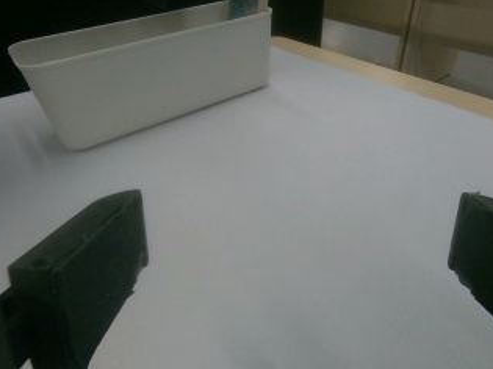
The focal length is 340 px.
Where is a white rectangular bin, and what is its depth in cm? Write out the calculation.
Pixel: (119, 75)
Edges: (36, 98), (268, 51)
Span in the image = √((268 - 36)² + (98 - 51)²) = 237 px
Actual span ≈ 25.7 cm
Distance = focal length × actual span / span in the image = 340 × 25.7 / 237 = 36.9 cm
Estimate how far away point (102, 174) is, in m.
0.324
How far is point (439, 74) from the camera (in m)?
2.057
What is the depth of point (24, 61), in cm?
34.7
